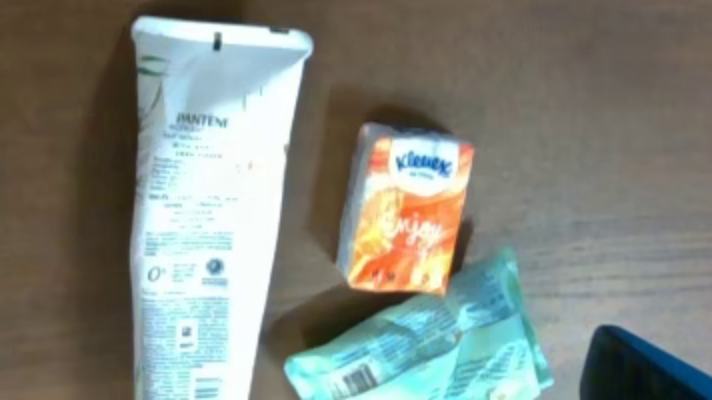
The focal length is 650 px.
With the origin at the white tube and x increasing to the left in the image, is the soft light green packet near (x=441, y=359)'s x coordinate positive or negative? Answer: Negative.
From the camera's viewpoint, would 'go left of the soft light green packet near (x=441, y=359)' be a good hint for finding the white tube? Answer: Yes.
